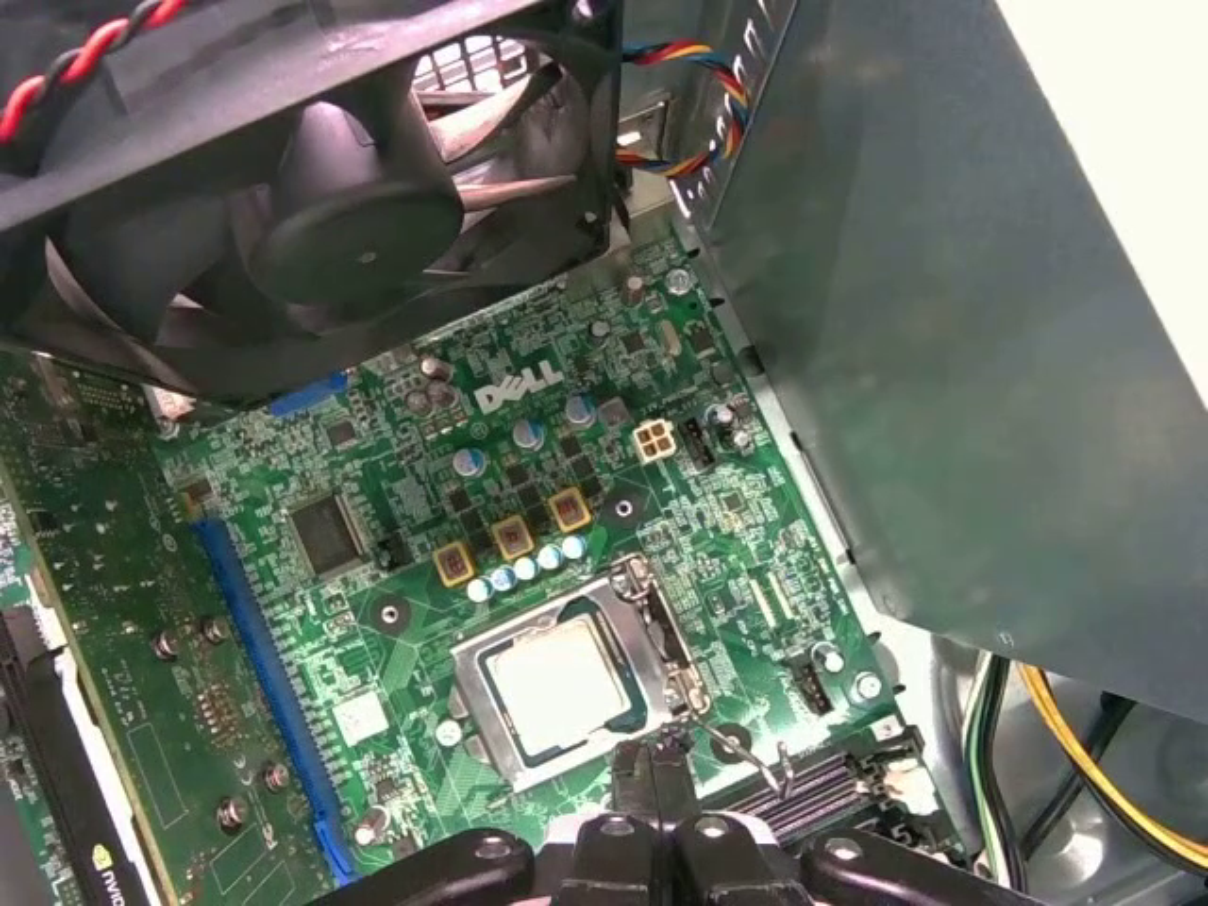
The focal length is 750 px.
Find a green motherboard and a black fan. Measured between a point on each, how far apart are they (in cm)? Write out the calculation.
Green motherboard: pixel (442, 520), depth ~ 22.2 cm
Black fan: pixel (304, 240), depth ~ 11.5 cm
Difference across the image ~ 5.1 cm
Depth difference = 22.2 - 11.5 = 10.7 cm
Straight-line distance = sqrt(difference across the image**2 + depth difference**2) = sqrt(5.1**2 + 10.7**2) = 11.9 cm
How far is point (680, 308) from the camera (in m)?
0.23
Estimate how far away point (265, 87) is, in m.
0.08
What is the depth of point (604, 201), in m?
0.15
